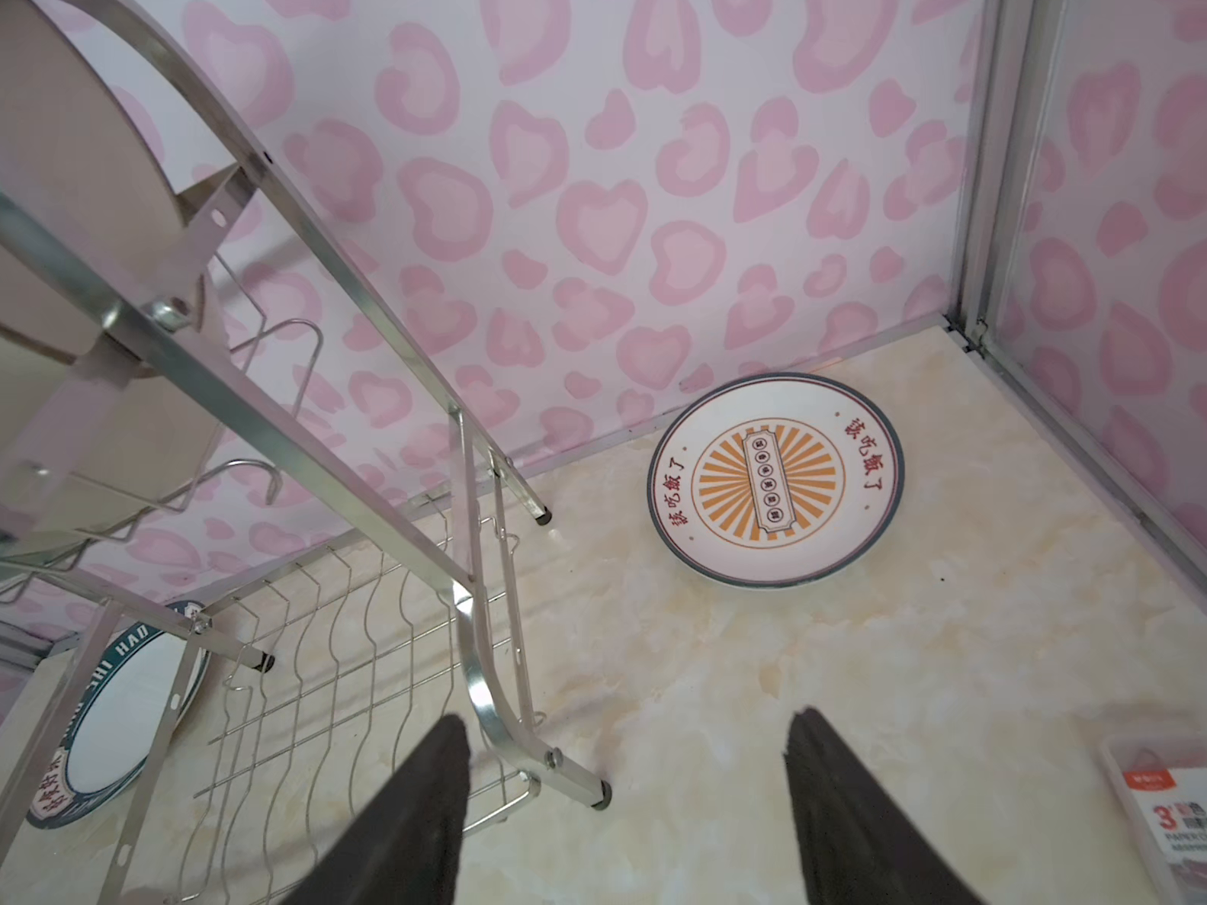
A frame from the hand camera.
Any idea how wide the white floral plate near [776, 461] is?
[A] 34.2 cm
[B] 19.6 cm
[B]
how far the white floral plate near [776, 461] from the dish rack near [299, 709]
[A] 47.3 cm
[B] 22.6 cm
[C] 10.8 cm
[A]
